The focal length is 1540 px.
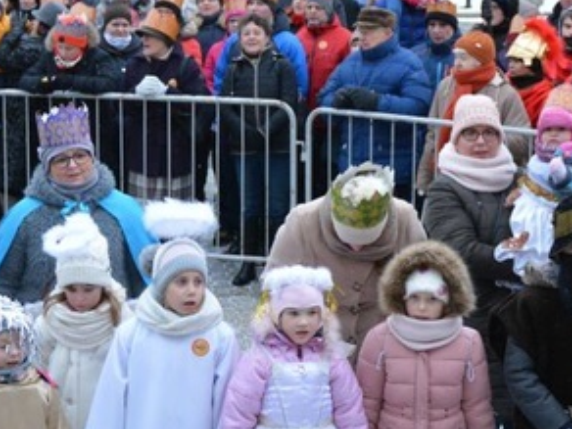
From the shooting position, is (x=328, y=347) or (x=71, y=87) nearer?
(x=328, y=347)

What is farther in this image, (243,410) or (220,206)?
(220,206)

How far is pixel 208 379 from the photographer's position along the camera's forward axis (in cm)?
564

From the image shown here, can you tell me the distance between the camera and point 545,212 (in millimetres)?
6150

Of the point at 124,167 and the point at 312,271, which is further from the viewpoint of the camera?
the point at 124,167

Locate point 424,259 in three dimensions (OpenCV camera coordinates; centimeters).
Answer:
(50, 16, 558)

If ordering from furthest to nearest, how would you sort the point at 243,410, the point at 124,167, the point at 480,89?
the point at 124,167 > the point at 480,89 > the point at 243,410

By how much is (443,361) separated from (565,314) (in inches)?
18.8

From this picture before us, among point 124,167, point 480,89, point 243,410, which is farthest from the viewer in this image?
point 124,167

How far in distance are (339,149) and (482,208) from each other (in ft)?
11.1

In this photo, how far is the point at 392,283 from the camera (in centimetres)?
564

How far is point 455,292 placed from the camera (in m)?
5.61

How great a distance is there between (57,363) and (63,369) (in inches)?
1.4

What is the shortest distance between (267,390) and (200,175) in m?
5.13

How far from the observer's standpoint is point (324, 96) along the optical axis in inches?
392

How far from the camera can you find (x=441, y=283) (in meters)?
5.57

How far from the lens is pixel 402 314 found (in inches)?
222

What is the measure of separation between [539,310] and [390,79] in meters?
4.27

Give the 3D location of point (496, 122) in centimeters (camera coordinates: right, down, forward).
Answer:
(92, -40, 671)

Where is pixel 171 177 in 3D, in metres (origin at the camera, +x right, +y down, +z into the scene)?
(-0.75, -0.25, 10.11)

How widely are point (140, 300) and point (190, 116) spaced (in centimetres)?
438

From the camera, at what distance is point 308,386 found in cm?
548

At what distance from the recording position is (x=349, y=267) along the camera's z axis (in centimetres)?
634
